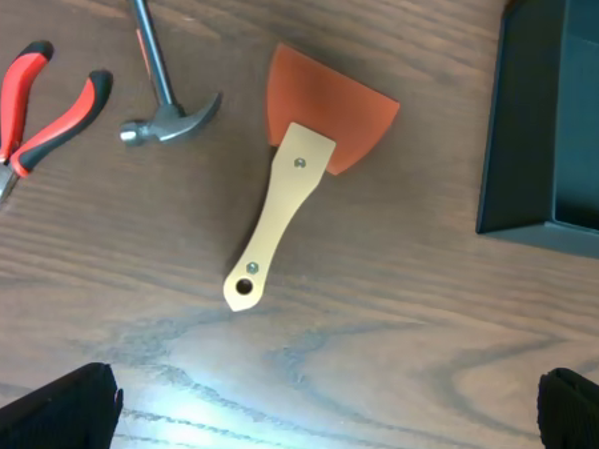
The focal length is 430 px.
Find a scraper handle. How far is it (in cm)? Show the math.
Location: (306, 149)
Opposite edges: (229, 305), (314, 133)
Span in the image = sqrt((314 - 229)**2 + (305 - 133)**2) = 192 px
Actual span ~ 12.5 cm
Distance = focal length * actual span / span in the image = 430 * 12.5 / 192 = 28.0 cm
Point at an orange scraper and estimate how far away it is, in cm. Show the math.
Location: (330, 116)
Opposite edges: (226, 297), (340, 74)
Span in the image = sqrt((340 - 226)**2 + (297 - 74)**2) = 250 px
Actual span ~ 17.3 cm
Distance = focal length * actual span / span in the image = 430 * 17.3 / 250 = 29.8 cm
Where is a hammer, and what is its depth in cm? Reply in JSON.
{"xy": [171, 124], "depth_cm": 27.7}
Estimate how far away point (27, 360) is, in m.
0.26
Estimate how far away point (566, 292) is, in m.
0.33
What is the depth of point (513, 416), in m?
0.31
